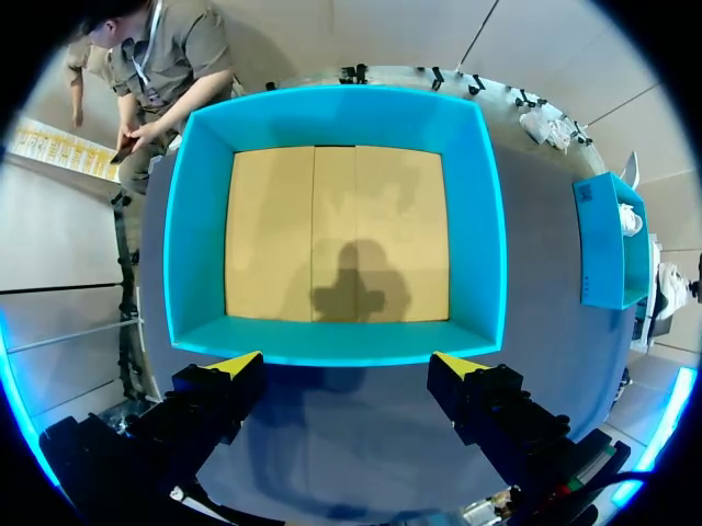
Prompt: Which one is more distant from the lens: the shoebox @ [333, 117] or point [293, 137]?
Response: The farther one is point [293, 137].

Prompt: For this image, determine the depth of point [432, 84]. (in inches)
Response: Looks like 43.8 in.

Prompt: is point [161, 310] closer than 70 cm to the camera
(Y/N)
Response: Y.

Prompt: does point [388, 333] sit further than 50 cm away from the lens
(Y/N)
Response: N.

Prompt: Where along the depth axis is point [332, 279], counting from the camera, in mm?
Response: Approximately 337 mm.

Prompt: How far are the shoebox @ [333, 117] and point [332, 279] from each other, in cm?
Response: ~23.0 cm

